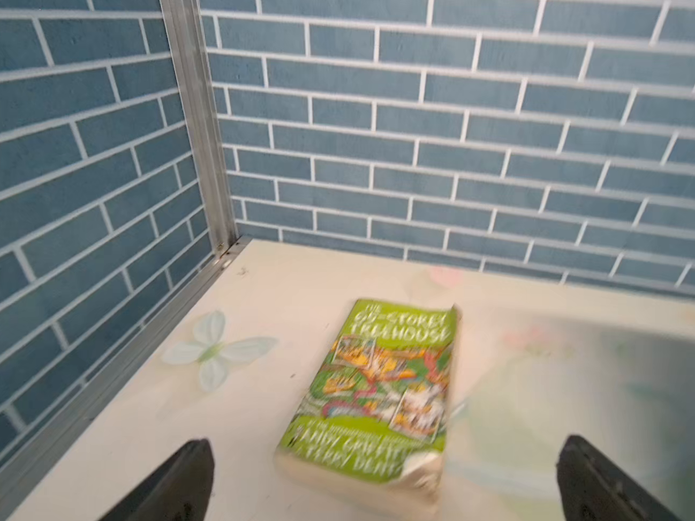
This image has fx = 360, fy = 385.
Along its longest axis, the green paperback book located at 361,445 measures 19.1 centimetres.
The picture puts the green paperback book located at 361,445 at a depth of 28.0 centimetres.
Measured across, the green paperback book located at 361,445 comes to 12.4 centimetres.
